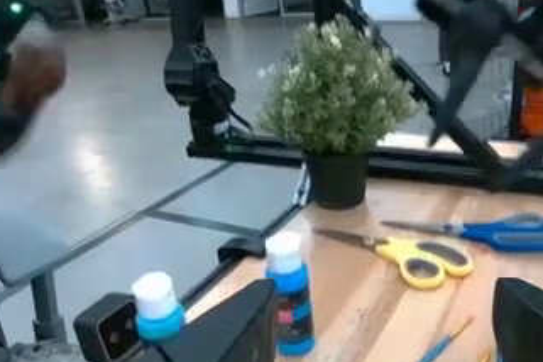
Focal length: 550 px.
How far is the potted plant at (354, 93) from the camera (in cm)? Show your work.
Real span ≈ 14.1 cm
Edges: (300, 148), (390, 59)
Apparent span = √((390 − 300)² + (148 − 59)²) = 127 px
Depth = focal length × real span ÷ apparent span = 550 × 14.1 ÷ 127 = 61.1 cm
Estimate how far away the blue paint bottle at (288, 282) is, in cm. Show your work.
Real span ≈ 10.5 cm
Edges: (281, 232), (300, 354)
Apparent span = √((300 − 281)² + (354 − 232)²) = 123 px
Depth = focal length × real span ÷ apparent span = 550 × 10.5 ÷ 123 = 47.0 cm
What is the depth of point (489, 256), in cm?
56.9
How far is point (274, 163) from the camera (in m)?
0.84
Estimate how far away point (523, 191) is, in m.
0.69
